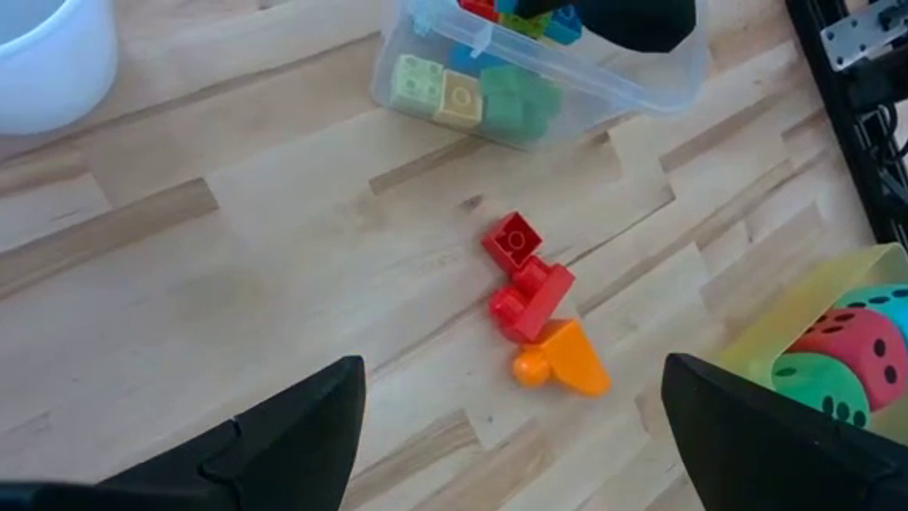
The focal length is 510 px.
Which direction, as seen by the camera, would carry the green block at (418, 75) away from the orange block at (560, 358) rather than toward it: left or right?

left

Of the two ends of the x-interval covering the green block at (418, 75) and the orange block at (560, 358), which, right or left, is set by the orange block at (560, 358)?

right

